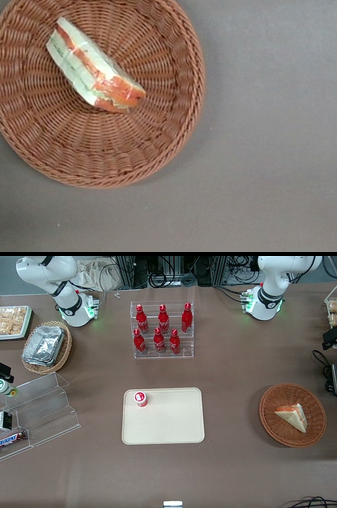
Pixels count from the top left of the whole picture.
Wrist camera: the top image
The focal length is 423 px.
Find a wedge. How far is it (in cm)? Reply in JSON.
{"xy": [93, 64], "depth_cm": 50.0}
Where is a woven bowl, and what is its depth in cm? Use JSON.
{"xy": [165, 136], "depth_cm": 59.9}
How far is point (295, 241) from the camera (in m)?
0.682
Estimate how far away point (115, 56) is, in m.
0.598
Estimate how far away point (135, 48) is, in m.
0.597
